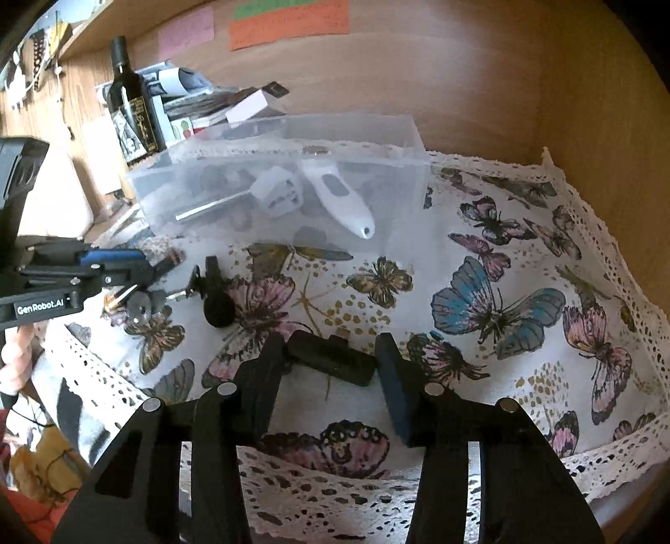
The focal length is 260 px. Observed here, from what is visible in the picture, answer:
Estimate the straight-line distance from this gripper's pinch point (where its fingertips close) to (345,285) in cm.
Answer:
4.5

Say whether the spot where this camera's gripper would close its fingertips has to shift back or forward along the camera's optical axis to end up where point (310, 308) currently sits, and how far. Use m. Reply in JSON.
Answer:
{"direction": "forward", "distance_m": 0.020}

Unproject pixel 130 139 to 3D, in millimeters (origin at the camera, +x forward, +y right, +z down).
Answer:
(248, -285, -197)

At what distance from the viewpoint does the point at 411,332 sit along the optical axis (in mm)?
134

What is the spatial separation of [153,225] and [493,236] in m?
0.32

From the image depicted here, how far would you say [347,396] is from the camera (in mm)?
110

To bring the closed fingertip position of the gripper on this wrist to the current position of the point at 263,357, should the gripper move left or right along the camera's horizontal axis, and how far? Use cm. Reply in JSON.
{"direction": "left", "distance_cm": 2.7}

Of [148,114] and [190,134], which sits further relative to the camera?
[190,134]

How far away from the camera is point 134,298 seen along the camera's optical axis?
155 millimetres

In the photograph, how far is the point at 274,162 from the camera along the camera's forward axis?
14.1 cm

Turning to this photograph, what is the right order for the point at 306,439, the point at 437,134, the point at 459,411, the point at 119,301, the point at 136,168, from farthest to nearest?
the point at 437,134, the point at 136,168, the point at 119,301, the point at 306,439, the point at 459,411

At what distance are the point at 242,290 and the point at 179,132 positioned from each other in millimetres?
335

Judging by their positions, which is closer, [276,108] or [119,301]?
[119,301]

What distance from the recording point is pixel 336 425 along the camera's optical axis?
0.328 ft

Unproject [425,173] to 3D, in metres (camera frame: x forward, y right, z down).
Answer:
(0.124, 0.052, -0.056)

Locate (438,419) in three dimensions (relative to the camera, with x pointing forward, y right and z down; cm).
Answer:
(6.3, 3.2, 4.2)

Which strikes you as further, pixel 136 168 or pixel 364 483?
pixel 136 168

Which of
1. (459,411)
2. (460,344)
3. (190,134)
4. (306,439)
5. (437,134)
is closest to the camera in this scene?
(459,411)

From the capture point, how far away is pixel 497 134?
0.31 meters

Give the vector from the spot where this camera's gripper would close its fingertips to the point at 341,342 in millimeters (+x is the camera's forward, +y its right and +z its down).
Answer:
(2, 5, -3)

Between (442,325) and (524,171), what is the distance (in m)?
0.31

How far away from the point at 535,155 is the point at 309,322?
45.3 cm

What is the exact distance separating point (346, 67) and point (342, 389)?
419 mm

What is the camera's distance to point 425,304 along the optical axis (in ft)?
0.48

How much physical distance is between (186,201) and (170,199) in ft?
0.06

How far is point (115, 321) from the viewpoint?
14.5cm

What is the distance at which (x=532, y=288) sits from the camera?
0.14 meters
